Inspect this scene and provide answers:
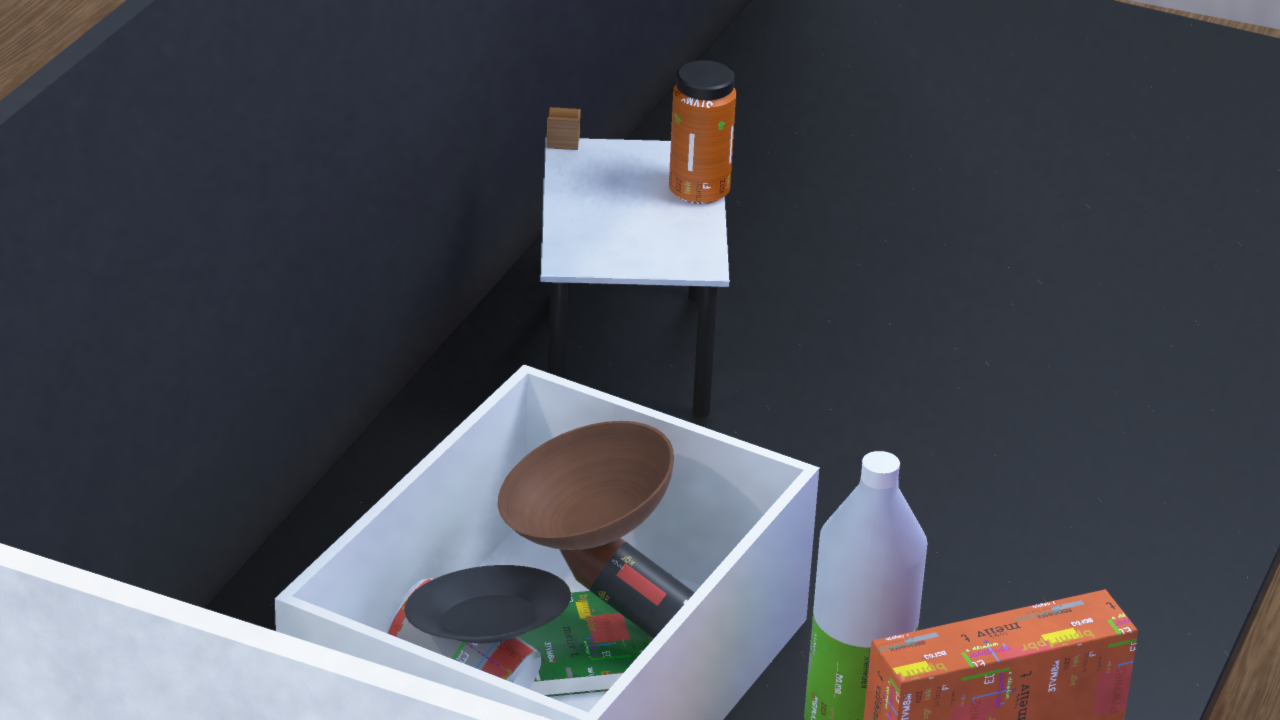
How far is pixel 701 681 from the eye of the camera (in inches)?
107.64

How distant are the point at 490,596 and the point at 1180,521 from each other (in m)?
0.72

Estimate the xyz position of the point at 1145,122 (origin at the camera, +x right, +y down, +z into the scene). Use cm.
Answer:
(57.7, -27.1, 370.1)

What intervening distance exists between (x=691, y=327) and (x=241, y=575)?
0.60 m

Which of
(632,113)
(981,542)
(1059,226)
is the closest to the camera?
(981,542)

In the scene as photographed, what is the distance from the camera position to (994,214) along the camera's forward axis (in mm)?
3523

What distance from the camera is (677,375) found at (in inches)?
127.76

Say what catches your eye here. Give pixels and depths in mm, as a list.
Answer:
- bottle (862, 588): 2624 mm

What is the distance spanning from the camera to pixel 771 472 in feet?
9.36

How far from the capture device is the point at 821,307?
335.8 cm

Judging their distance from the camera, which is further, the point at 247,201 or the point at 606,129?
the point at 606,129

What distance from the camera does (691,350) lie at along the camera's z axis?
129.25 inches

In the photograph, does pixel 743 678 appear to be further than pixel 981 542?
No

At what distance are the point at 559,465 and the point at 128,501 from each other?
37.8 centimetres

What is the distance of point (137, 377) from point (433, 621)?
1.085 ft

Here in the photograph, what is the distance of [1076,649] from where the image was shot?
2450mm

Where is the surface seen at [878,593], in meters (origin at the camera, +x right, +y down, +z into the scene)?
(0.193, 0.189, 2.625)

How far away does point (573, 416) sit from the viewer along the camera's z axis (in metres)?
2.94
